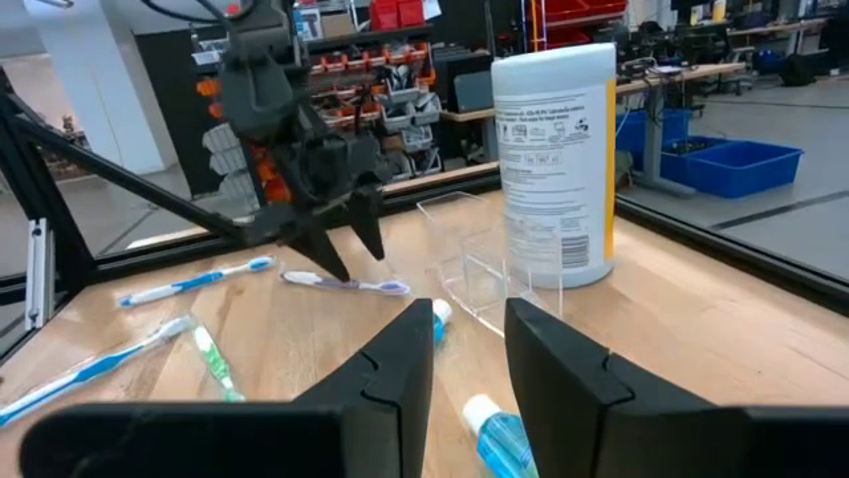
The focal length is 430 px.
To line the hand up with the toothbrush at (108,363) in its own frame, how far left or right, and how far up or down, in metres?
You'd move 0.317m left and 0.197m down.

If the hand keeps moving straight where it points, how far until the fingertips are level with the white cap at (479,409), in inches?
The white cap at (479,409) is 4.8in ahead.

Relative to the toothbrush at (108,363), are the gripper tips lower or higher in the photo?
The gripper tips are higher in the photo.

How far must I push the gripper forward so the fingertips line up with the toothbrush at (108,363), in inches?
9.6in.

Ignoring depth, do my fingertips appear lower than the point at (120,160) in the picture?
Yes.

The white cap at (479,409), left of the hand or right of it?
Pretty sure it's right.

